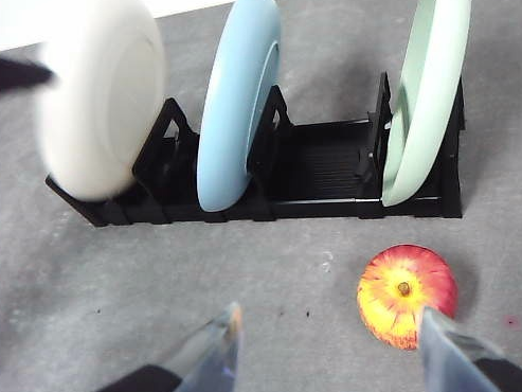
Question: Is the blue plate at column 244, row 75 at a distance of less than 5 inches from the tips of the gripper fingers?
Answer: no

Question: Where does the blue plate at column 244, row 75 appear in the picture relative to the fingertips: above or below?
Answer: above

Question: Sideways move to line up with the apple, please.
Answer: right: 2.0 inches

